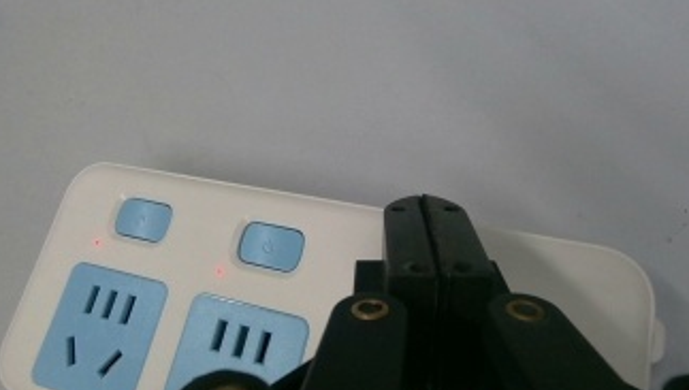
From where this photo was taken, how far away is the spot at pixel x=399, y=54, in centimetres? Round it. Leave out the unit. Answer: 16
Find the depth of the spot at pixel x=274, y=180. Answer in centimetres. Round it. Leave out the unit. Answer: 16
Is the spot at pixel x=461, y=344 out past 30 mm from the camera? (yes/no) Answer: Yes.
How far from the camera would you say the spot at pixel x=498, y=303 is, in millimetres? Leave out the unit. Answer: 69
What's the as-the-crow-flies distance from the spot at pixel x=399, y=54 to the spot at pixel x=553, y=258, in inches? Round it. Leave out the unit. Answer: 4
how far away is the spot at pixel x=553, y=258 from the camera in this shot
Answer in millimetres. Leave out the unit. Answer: 103
